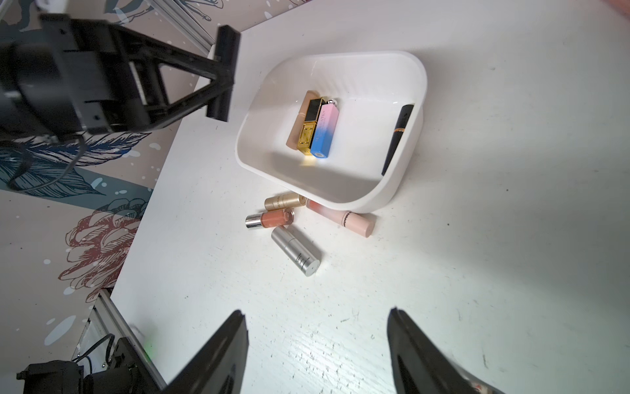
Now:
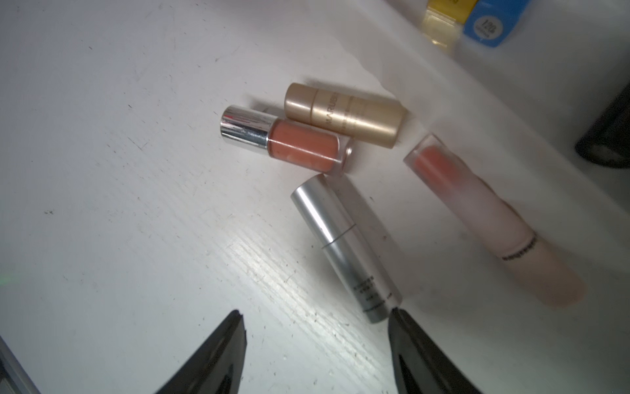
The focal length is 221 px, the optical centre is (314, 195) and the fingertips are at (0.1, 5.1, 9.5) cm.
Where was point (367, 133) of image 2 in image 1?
[291, 204]
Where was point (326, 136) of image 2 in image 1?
[279, 211]
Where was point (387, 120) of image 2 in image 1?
[295, 197]
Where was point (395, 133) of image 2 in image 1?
[299, 200]
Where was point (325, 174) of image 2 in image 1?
[283, 225]
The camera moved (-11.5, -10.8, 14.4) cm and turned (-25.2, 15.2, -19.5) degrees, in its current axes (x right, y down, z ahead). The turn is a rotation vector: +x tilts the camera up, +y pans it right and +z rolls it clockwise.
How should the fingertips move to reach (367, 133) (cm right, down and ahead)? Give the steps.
Same point in image 1: (291, 204)
Lens distortion: small
Without the rotation = (291, 204) rotated by (25.2, -15.2, 19.5) degrees = (240, 79)
Parallax in x = 240 − 367 = -127 px
Pixels from centre = 240 − 314 = -74 px
Depth = (focal length × move right − pixels from centre × move ahead) ÷ parallax = (221 × (-11.5) − (-74) × 14.4) ÷ (-127) = (-2541.5 − (-1065.6)) ÷ (-127) = -1475.9 ÷ (-127) = 11.6 cm
Right of the camera ≈ 2.8 cm
Down from the camera ≈ -3.0 cm
Offset = (right, down, depth) − fingertips = (2.8, -3.0, 11.6) − (0.1, 5.1, 9.5) = (2.7, -8.1, 2.1) cm
Between the fingers? no
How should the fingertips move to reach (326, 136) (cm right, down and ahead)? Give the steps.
Same point in image 1: (279, 211)
Lens distortion: small
Without the rotation = (279, 211) rotated by (25.2, -15.2, 19.5) degrees = (223, 81)
Parallax in x = 223 − 326 = -103 px
Pixels from centre = 223 − 314 = -91 px
Depth = (focal length × move right − pixels from centre × move ahead) ÷ parallax = (221 × (-11.5) − (-91) × 14.4) ÷ (-103) = (-2541.5 − (-1310.4)) ÷ (-103) = -1231.1 ÷ (-103) = 12.0 cm
Right of the camera ≈ 0.6 cm
Down from the camera ≈ -2.9 cm
Offset = (right, down, depth) − fingertips = (0.6, -2.9, 12.0) − (0.1, 5.1, 9.5) = (0.5, -8.0, 2.5) cm
Between the fingers? no
